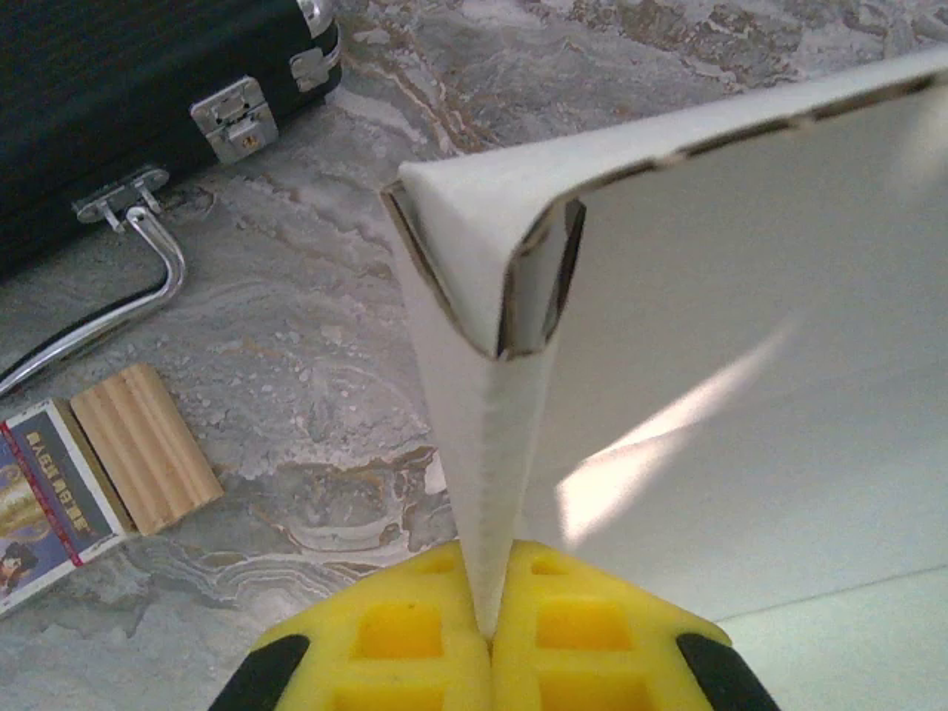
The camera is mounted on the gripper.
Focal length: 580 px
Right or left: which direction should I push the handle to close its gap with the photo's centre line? right
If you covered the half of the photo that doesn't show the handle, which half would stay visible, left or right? left
